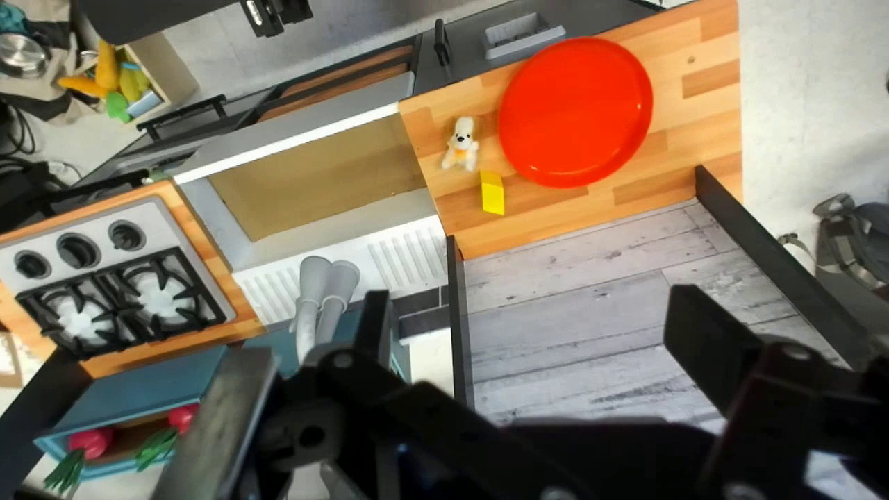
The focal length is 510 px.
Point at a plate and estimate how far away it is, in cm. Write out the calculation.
Location: (578, 101)
Edges: (501, 142), (650, 83)
Apparent size = √((650 - 501)² + (142 - 83)²) = 160 px
Real size ≈ 18.0 cm
Depth = focal length × real size / apparent size = 510 × 18.0 / 160 = 57.4 cm
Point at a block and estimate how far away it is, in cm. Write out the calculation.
Location: (492, 182)
Edges: (491, 171), (494, 212)
Apparent size = √((494 - 491)² + (212 - 171)²) = 41 px
Real size ≈ 5.2 cm
Depth = focal length × real size / apparent size = 510 × 5.2 / 41 = 64.7 cm
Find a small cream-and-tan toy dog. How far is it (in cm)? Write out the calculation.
Location: (461, 155)
Edges: (459, 164), (466, 116)
Apparent size = √((466 - 459)² + (164 - 116)²) = 49 px
Real size ≈ 5.8 cm
Depth = focal length × real size / apparent size = 510 × 5.8 / 49 = 60.4 cm
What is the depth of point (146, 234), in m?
0.752
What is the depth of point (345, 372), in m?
0.109
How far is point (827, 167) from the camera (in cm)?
127.7
